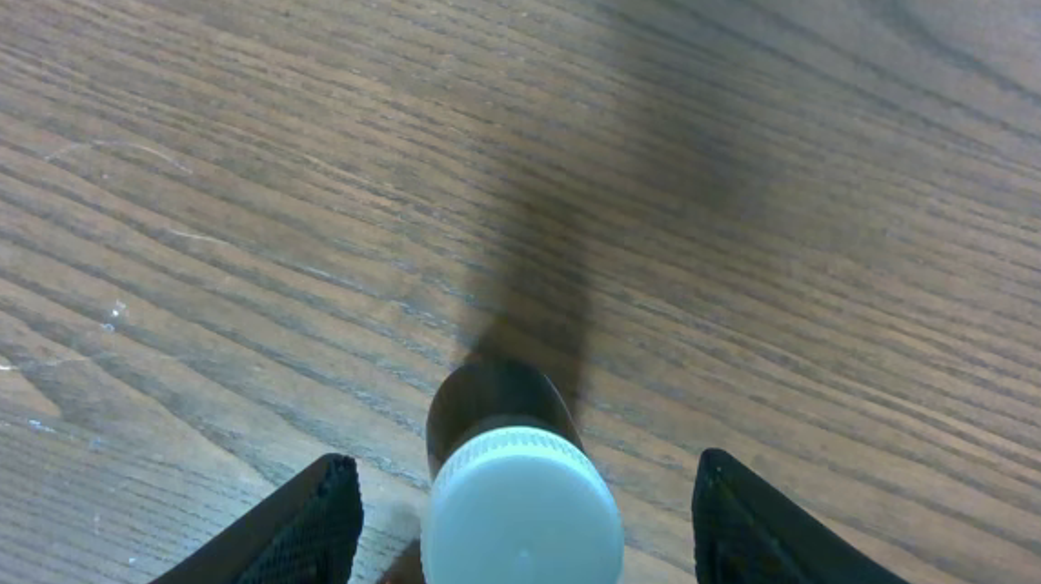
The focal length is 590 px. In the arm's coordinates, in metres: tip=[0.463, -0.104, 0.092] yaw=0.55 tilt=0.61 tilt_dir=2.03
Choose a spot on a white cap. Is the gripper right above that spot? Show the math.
White cap: pixel (521, 524)
Where the gripper would land: (506, 482)
Offset right in the picture: about 0.002 m
Offset up in the picture: about -0.003 m
Picture right, in the arm's axes = (cos(yaw), sin(yaw)) = (cos(0.55), sin(0.55)) = (0.853, 0.523)
Picture up, in the arm's axes = (-sin(yaw), cos(yaw)) = (-0.523, 0.853)
Move = offset right * picture right + offset up * picture up = 0.002 * (0.853, 0.523) + (-0.003) * (-0.523, 0.853) = (0.003, -0.002) m
Goal = tip + move = (0.463, -0.104) + (0.003, -0.002) = (0.466, -0.106) m
Length of the move = sqrt(0.003^2 + (-0.002)^2) = 0.004 m
Lined up (within 0.02 m)? 0.004 < 0.02, so yes
